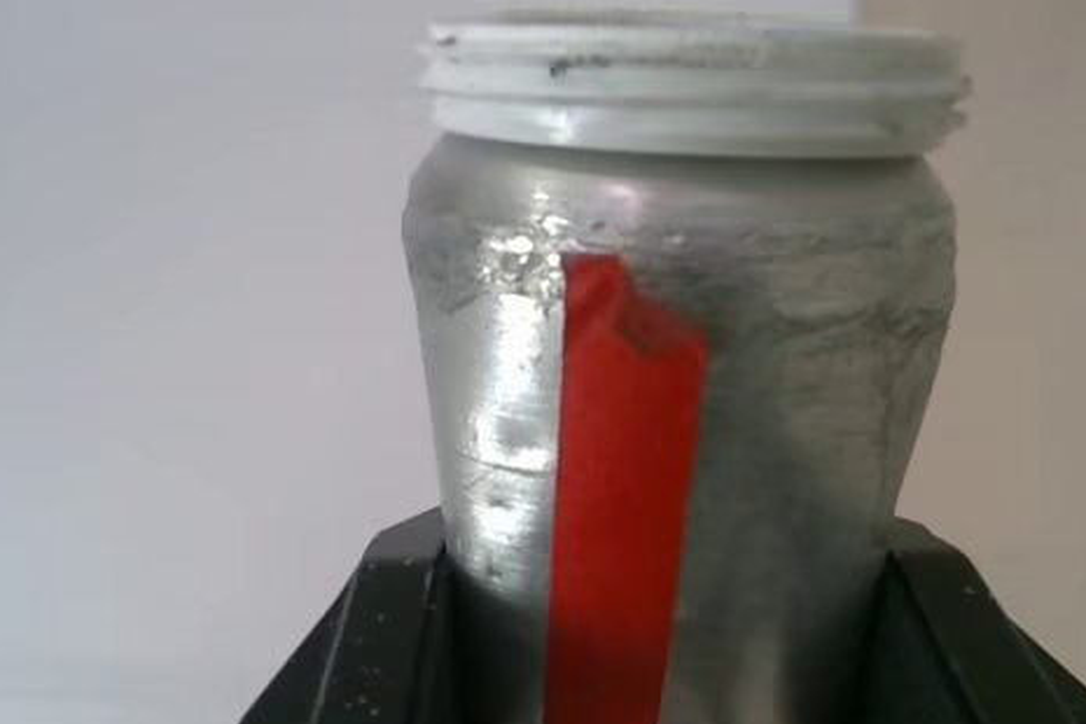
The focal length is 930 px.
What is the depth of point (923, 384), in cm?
7.0
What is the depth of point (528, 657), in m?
0.076
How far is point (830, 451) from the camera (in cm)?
6.5
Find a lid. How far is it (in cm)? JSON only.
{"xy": [685, 82], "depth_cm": 5.7}
